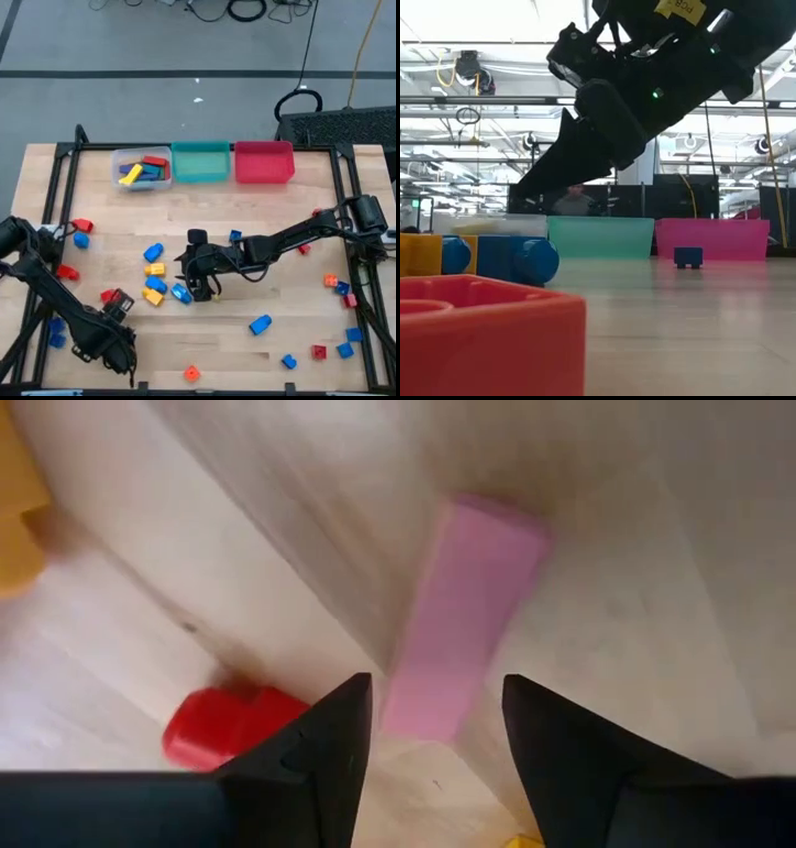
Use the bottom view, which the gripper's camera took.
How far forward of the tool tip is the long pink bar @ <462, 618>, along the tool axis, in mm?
Still 10 mm.
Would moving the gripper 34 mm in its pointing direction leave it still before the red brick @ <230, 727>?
No
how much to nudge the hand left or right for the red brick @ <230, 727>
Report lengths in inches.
2.6 in left, approximately.
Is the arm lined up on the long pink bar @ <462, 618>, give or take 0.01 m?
No
